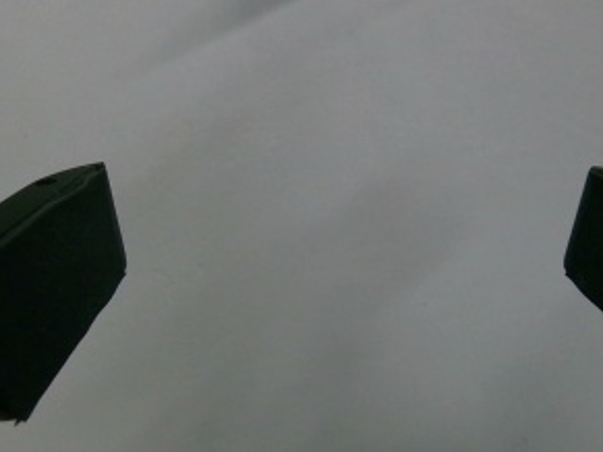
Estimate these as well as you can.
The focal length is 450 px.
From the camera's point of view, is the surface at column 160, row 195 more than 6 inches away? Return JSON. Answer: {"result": true}
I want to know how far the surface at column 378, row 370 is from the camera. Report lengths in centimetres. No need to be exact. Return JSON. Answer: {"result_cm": 17}
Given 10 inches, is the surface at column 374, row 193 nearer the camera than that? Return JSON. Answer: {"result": true}
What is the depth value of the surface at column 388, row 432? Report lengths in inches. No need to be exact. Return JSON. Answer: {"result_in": 6}
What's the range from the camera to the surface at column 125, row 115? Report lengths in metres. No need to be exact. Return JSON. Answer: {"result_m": 0.21}
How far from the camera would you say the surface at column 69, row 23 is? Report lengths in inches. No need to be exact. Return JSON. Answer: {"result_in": 9}
